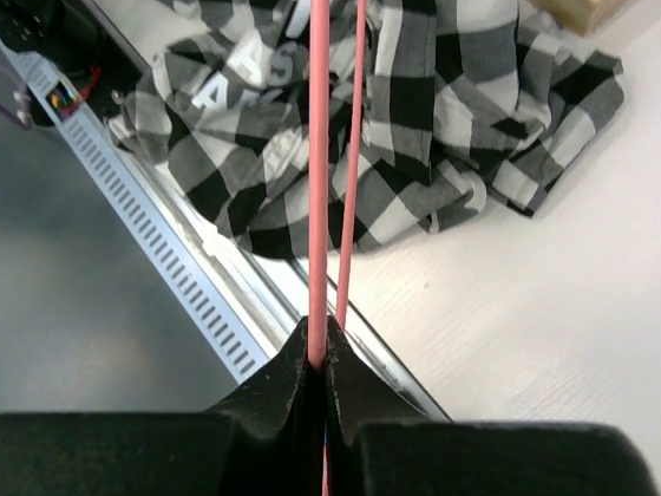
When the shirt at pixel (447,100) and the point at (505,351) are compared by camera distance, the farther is the point at (505,351).
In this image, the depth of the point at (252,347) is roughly 43.3 centimeters.
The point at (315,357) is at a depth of 10.6 centimeters.
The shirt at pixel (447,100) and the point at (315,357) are 26.4 centimeters apart.
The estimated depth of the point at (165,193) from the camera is 48.5 centimeters.
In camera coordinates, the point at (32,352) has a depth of 49.8 centimeters.
